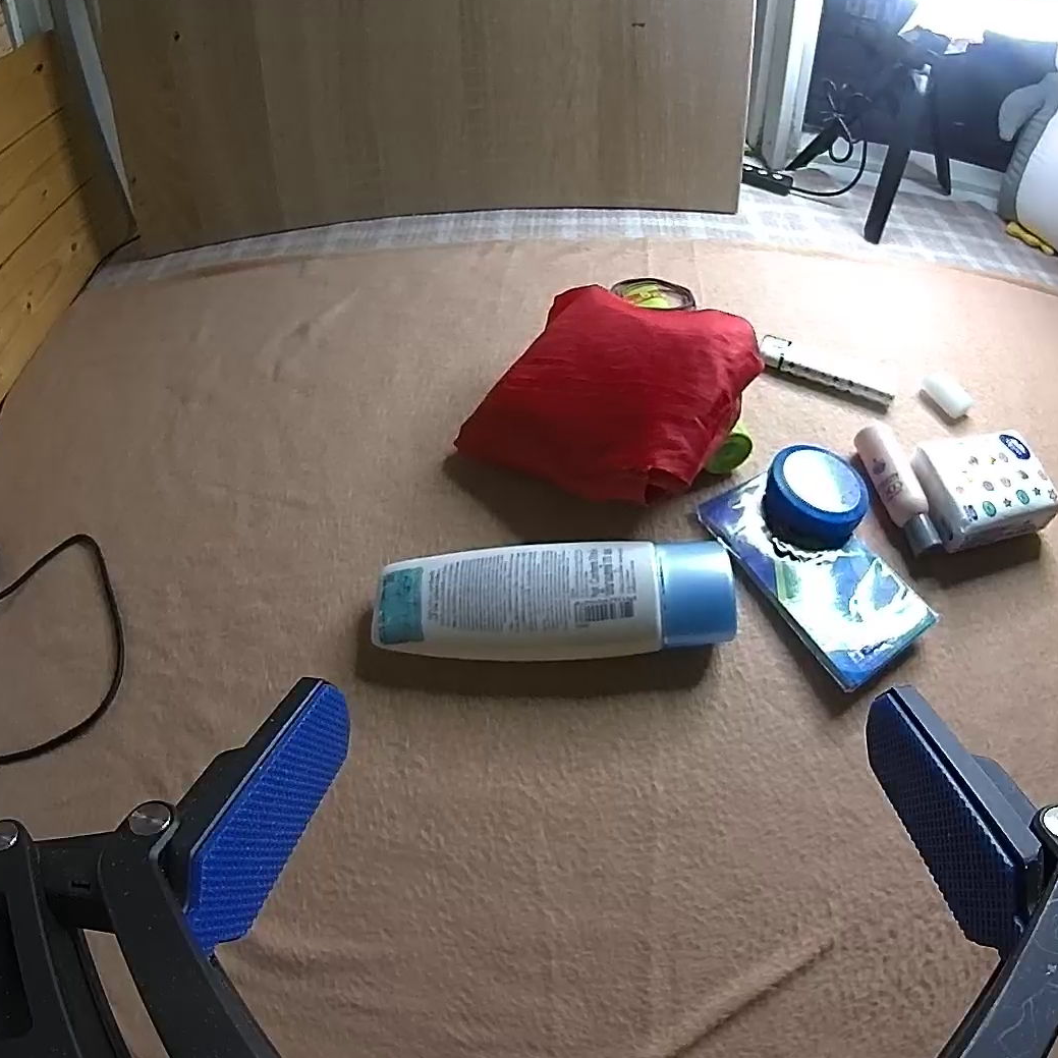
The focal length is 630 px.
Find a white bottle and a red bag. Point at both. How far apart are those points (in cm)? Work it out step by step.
White bottle: pixel (568, 598), depth ≈ 23.2 cm
Red bag: pixel (619, 400), depth ≈ 26.3 cm
Offset in the image plane ≈ 8.1 cm
Depth offset = 26.3 - 23.2 = 3.1 cm
Straight-line distance = sqrt(offset in the image plane^2 + depth offset^2) = sqrt(8.1^2 + 3.1^2) = 8.7 cm
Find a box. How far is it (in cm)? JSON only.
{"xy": [988, 488], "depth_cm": 26.3}
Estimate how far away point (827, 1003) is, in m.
0.162
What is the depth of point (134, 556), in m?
0.266
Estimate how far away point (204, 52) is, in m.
0.330
